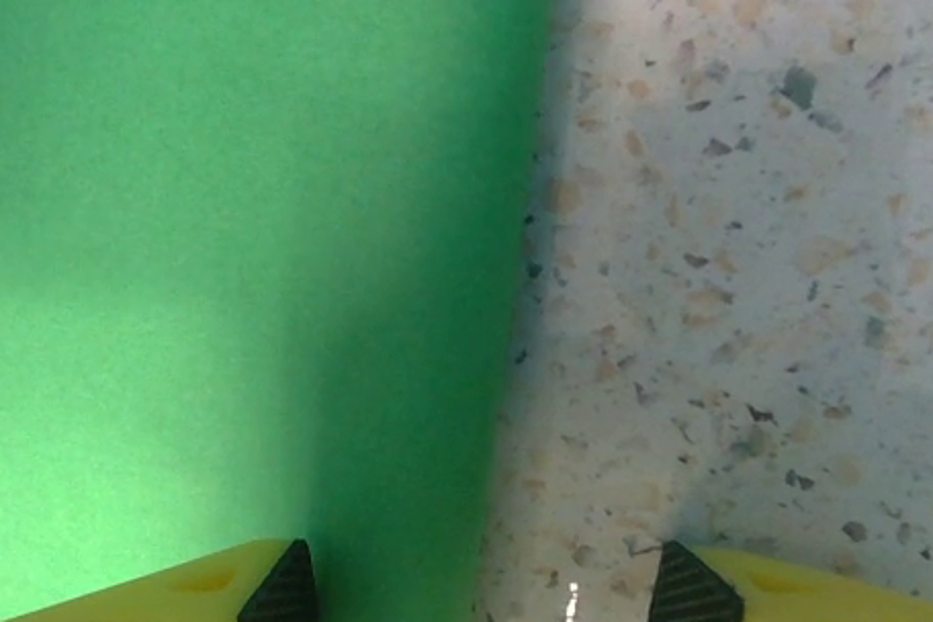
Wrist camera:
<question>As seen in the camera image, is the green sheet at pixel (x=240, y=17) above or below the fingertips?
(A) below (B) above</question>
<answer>B</answer>
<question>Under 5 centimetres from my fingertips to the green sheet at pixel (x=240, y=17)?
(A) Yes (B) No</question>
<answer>B</answer>
